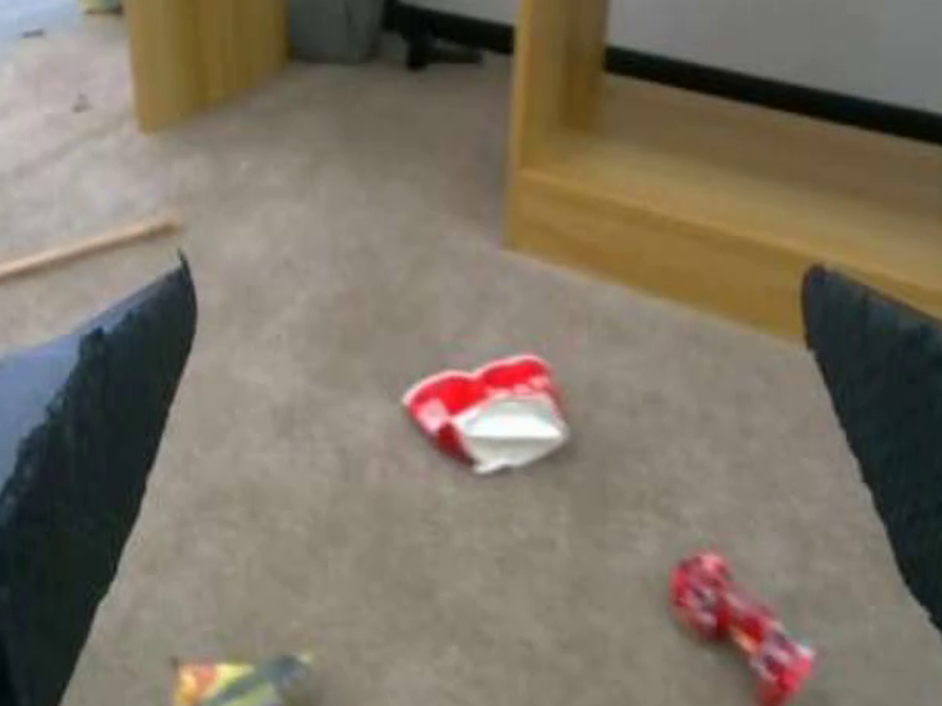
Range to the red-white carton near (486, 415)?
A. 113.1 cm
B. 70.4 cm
B
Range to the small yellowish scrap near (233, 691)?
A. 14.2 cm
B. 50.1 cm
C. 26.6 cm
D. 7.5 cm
B
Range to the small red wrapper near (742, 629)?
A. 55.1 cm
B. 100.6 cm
A
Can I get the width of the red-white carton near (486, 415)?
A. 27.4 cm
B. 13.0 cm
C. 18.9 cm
B
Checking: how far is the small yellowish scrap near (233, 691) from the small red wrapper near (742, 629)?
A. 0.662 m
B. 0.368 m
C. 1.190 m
B
